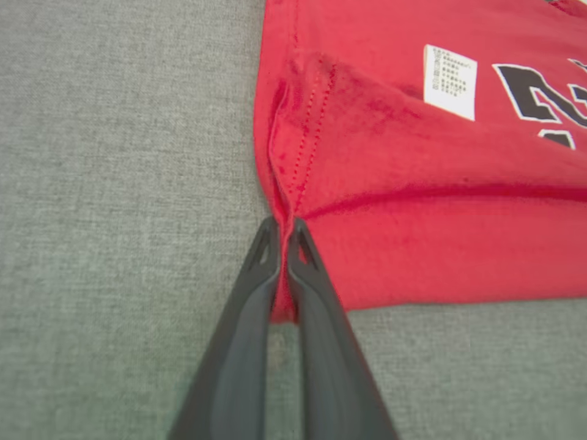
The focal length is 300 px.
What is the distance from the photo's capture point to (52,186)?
0.310ft

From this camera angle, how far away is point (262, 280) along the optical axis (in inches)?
3.02

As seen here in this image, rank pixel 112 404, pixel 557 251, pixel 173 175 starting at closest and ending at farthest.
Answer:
pixel 112 404 → pixel 173 175 → pixel 557 251

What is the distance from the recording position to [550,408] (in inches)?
4.31

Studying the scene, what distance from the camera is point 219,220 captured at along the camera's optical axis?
0.103 meters

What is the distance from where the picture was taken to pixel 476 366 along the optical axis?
108 millimetres

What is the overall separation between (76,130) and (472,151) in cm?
16.2

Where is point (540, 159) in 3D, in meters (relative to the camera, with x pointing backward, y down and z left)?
(-0.140, -0.028, -0.113)

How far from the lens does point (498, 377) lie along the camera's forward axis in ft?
0.355

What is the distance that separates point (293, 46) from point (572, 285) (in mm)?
159

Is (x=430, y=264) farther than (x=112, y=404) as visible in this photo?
Yes

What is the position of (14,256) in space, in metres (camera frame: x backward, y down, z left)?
(-0.085, 0.011, 0.086)

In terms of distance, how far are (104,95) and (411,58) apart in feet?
0.495

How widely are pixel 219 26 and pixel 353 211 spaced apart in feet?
0.363

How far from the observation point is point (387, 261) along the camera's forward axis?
0.114 meters

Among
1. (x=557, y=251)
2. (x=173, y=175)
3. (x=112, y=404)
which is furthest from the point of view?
(x=557, y=251)

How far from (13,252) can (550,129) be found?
0.244m

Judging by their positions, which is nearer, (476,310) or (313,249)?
(313,249)

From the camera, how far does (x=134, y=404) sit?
0.267ft

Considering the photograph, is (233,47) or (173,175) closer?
(173,175)

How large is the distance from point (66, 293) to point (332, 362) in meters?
0.080

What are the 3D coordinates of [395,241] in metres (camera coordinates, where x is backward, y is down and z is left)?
(-0.118, 0.008, -0.039)

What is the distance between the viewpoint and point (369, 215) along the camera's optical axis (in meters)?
0.119
